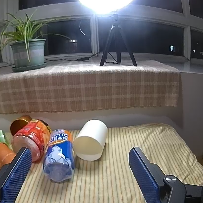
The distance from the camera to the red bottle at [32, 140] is 33 cm.
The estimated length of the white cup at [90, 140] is 11 cm.
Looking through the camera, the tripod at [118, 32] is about 47 cm away.
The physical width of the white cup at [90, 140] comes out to 7 cm.
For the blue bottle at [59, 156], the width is 6 cm.
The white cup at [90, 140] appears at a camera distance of 33 cm.
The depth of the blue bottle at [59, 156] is 28 cm.
